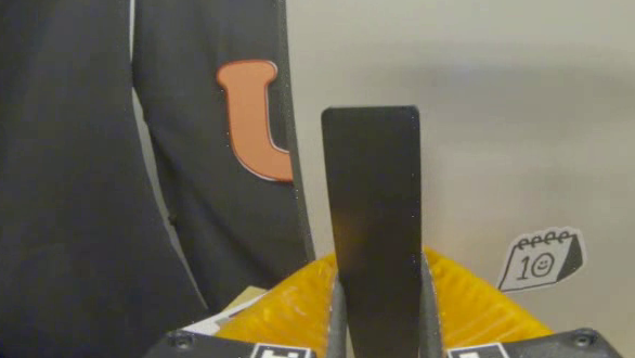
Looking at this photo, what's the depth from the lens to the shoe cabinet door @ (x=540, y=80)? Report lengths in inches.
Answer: 4.5
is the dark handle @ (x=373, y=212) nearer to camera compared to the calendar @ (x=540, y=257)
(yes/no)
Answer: yes
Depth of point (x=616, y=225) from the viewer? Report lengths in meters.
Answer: 0.126
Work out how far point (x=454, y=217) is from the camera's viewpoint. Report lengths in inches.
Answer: 5.8
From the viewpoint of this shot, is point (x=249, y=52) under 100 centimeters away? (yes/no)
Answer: yes
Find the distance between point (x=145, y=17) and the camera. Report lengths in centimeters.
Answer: 81.6
